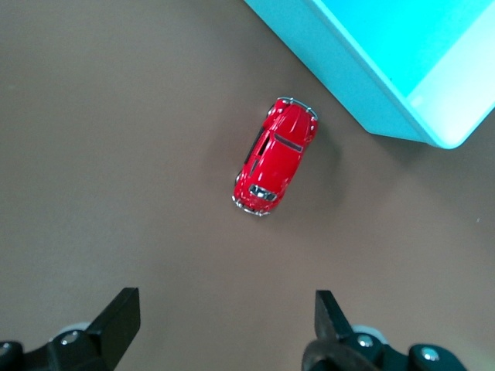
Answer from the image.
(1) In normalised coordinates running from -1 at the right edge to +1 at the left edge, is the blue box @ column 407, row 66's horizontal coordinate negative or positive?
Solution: negative
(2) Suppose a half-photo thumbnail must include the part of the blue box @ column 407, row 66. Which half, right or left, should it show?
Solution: right
